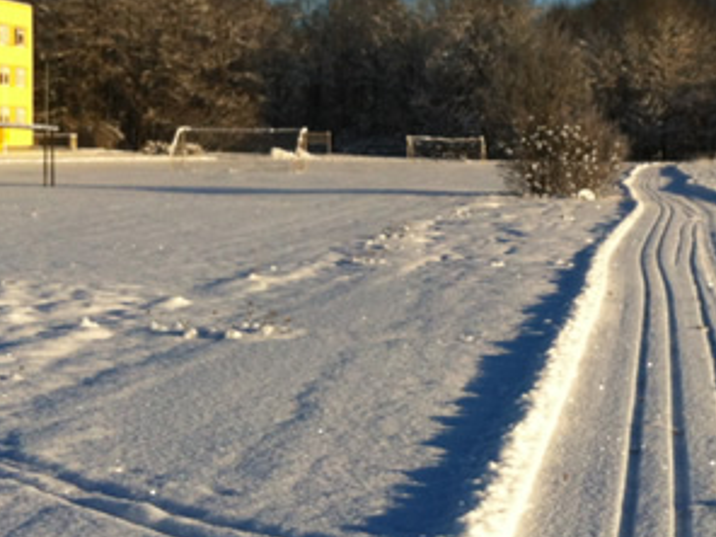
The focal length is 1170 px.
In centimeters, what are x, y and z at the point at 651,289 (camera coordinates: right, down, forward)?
(280, 20, 1091)

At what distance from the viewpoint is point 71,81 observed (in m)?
75.3

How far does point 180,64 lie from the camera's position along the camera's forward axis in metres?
71.9

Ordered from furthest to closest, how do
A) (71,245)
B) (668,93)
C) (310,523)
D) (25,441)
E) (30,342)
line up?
(668,93)
(71,245)
(30,342)
(25,441)
(310,523)

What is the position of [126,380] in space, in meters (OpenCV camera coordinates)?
(-1.36, 0.67, 7.12)

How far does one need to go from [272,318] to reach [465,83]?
2548 inches

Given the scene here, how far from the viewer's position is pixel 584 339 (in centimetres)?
807

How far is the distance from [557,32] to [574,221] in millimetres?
52485

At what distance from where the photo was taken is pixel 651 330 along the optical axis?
8.58 m

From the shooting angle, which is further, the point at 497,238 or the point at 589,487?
the point at 497,238

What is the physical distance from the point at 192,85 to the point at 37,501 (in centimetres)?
6849

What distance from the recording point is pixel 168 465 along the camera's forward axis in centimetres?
537

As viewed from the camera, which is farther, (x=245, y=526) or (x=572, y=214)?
(x=572, y=214)

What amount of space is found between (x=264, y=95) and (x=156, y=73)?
8.52 meters

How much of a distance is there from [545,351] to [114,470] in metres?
3.27

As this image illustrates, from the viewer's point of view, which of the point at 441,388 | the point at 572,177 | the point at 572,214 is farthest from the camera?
the point at 572,177

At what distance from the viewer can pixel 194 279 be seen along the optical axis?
473 inches

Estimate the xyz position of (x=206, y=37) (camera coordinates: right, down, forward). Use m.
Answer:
(-9.30, -14.35, 73.28)

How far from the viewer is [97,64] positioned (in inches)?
2886

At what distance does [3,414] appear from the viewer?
632cm

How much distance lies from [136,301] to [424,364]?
371 cm

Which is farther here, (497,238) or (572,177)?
(572,177)

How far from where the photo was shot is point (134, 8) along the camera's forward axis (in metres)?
71.7
